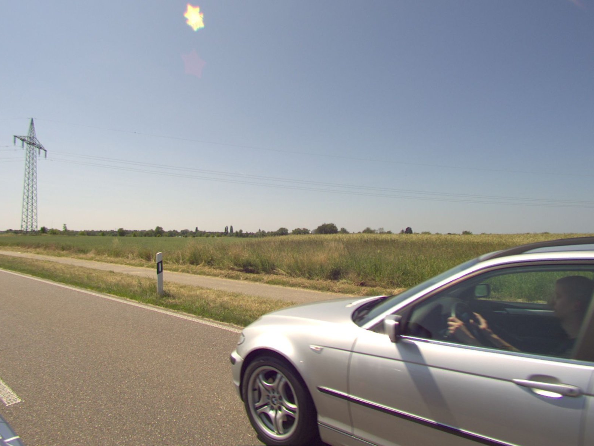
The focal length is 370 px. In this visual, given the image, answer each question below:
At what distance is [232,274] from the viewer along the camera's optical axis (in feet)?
47.0

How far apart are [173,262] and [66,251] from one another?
15.9m

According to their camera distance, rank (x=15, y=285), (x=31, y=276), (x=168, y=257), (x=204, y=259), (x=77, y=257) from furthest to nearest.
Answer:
(x=77, y=257), (x=168, y=257), (x=204, y=259), (x=31, y=276), (x=15, y=285)

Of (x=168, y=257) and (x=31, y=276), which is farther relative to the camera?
(x=168, y=257)

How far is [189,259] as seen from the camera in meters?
18.3

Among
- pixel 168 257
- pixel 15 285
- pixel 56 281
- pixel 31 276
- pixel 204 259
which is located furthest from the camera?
pixel 168 257

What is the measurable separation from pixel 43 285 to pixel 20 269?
204 inches

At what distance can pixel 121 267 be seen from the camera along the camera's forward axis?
62.1 feet

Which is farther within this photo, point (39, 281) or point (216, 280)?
point (216, 280)

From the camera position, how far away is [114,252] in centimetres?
2319

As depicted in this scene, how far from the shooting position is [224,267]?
53.8 ft

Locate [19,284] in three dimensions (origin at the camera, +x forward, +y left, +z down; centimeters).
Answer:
(990, 786, 169)

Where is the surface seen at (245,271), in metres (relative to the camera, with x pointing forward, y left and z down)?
(15.21, 2.22, 1.94)

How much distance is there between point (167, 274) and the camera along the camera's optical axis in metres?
15.8

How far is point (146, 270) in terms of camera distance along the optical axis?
17.3 m

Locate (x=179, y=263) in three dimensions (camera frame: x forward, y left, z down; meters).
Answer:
(18.59, 6.15, 2.02)

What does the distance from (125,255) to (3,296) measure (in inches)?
573

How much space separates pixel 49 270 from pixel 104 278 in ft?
11.0

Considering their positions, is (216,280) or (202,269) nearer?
(216,280)

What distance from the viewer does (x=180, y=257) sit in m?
18.8

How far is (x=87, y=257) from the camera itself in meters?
25.2

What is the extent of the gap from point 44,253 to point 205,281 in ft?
79.7

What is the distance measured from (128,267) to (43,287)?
30.4 feet
